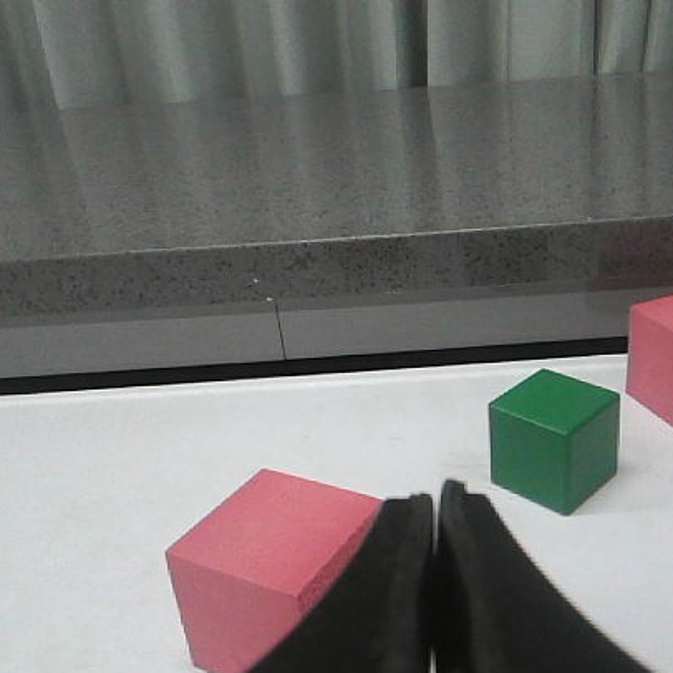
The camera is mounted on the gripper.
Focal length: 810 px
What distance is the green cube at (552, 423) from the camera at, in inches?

Approximately 15.0 inches

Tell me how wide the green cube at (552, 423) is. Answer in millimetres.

Approximately 63 millimetres

